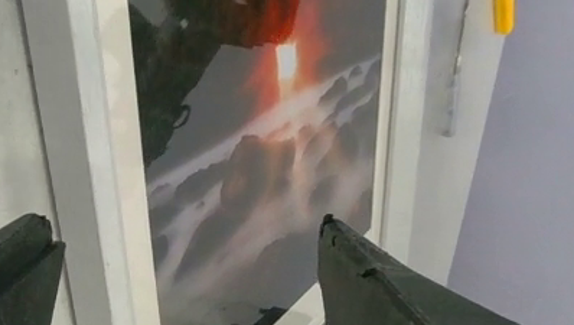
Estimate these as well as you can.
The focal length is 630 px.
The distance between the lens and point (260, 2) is 13.1 inches.
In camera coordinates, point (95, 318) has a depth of 10.5 inches.
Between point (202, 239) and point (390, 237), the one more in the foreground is point (202, 239).
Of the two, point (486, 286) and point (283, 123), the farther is point (486, 286).
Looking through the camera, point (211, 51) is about 12.1 inches away.
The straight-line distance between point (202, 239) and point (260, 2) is 5.2 inches.
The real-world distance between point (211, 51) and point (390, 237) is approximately 13.6 inches.
